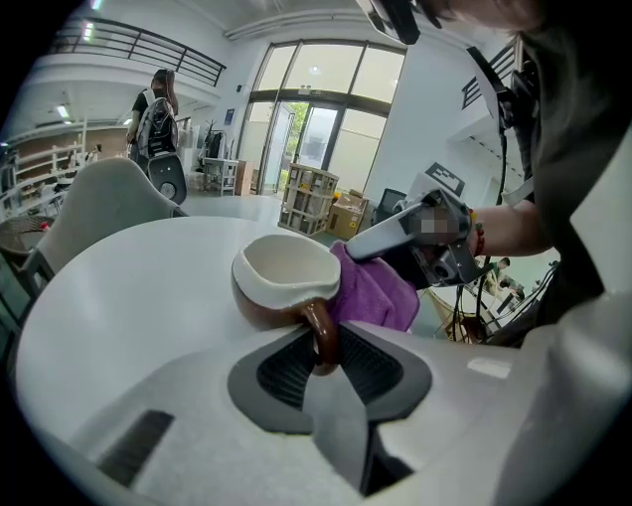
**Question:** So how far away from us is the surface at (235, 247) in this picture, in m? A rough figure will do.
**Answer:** The camera is 0.24 m from the surface at (235, 247).

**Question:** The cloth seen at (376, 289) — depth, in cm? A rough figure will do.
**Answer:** I'd estimate 13 cm.

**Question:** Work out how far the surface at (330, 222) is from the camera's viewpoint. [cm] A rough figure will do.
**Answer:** About 265 cm from the camera.

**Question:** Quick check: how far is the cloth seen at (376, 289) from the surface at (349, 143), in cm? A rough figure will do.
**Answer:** Approximately 390 cm.

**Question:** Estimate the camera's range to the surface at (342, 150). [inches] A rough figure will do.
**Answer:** Depth: 121 in.

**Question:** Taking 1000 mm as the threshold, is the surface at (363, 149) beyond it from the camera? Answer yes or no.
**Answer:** Yes

